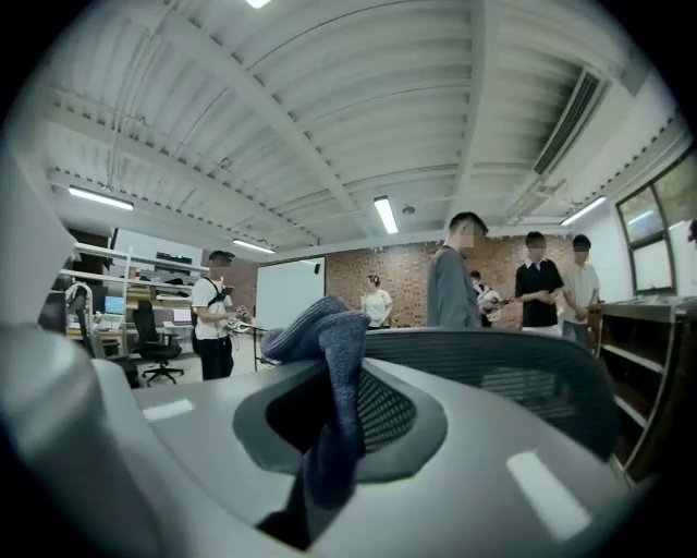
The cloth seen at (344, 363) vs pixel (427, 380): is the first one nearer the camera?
no
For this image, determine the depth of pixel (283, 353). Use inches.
3.6 in
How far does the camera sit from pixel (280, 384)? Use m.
0.062 m
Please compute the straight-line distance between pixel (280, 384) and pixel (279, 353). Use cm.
3.1 cm
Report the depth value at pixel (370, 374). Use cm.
8.1 cm
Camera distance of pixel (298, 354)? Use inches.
3.6 in
